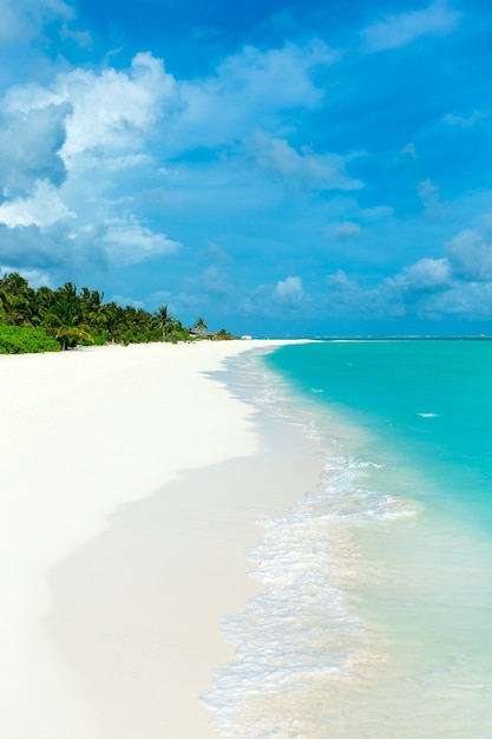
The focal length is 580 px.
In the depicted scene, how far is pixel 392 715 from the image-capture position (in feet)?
14.3

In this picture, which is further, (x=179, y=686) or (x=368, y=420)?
(x=368, y=420)

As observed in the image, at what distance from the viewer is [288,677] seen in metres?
4.73

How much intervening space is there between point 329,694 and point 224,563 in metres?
2.73

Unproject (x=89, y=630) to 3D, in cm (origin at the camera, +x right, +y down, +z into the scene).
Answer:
(-145, 242, 536)

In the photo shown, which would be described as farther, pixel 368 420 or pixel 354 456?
pixel 368 420

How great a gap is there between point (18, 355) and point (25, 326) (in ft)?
38.5

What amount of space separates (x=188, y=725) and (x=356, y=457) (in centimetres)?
1061

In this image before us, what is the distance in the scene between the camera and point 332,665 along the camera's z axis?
16.1ft

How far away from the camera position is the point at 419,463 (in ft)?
45.9

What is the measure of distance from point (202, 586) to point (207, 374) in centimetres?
3335

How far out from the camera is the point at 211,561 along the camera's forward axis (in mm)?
7133

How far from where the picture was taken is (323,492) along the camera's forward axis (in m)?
10.6

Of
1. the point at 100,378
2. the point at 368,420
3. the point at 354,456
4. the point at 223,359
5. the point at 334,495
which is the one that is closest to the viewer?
the point at 334,495

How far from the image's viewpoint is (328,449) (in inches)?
593

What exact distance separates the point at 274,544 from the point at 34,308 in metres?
70.1

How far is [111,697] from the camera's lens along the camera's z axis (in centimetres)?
442

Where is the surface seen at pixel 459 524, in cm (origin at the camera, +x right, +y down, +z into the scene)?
(340, 247, 922)

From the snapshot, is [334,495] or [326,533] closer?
[326,533]

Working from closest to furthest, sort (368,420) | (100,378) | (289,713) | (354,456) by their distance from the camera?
(289,713) < (354,456) < (368,420) < (100,378)

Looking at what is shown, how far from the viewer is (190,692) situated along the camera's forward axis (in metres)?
4.50

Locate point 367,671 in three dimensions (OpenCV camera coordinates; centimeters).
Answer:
(102, 254, 488)

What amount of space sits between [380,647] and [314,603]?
3.01 feet
